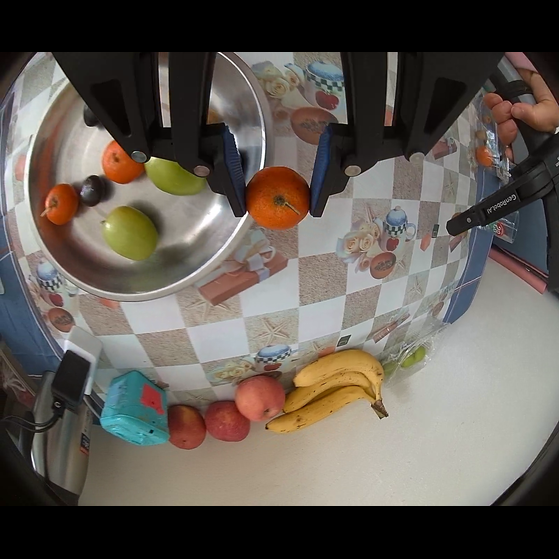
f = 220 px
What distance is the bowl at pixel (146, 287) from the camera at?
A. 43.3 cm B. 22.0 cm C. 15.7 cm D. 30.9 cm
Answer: C
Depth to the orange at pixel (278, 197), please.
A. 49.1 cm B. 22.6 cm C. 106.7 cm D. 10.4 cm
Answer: D
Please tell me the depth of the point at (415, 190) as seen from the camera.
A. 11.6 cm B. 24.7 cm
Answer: B
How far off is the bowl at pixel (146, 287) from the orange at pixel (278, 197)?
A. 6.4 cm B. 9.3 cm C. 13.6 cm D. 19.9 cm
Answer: C
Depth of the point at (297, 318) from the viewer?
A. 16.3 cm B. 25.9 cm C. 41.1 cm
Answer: B
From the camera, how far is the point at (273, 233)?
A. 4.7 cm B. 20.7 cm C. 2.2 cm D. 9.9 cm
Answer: B
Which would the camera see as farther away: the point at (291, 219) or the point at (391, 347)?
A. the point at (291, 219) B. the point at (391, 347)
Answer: B
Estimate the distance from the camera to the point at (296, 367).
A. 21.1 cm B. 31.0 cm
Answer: B
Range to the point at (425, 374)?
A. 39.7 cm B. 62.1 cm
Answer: A
